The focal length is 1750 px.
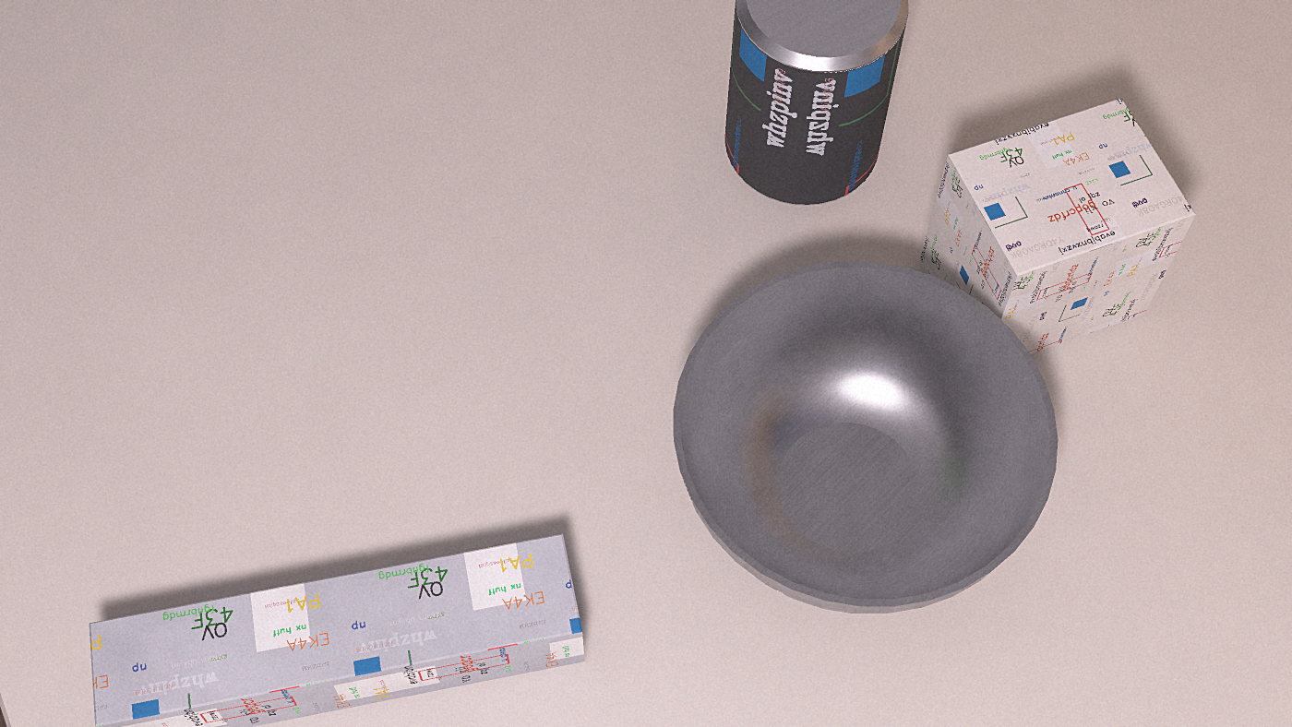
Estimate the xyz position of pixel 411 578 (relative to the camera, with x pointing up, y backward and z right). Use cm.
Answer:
(-8.6, -69.6, -9.4)

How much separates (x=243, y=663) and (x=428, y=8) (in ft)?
1.183

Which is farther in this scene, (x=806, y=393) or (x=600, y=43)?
(x=600, y=43)

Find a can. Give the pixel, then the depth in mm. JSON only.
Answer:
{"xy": [810, 94], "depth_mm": 746}

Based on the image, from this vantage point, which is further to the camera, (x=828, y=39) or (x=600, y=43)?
(x=600, y=43)

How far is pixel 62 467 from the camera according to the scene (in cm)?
75.9

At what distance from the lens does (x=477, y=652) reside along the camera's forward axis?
0.683m

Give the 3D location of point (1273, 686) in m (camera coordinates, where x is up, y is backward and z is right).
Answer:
(-0.133, -0.716, 0.257)

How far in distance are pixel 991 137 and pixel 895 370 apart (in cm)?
15.0

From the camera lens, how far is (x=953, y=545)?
728 millimetres

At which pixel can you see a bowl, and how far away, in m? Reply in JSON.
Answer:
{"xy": [864, 436], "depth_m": 0.764}

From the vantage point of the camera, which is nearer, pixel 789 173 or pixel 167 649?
pixel 167 649

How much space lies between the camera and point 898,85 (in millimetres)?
859

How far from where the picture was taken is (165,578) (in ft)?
2.413

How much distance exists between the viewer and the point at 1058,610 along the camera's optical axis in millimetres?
731

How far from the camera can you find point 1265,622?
0.729 m

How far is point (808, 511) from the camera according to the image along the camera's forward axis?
74.7cm

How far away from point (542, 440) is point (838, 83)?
20.0 centimetres

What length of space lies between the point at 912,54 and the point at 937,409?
205 mm
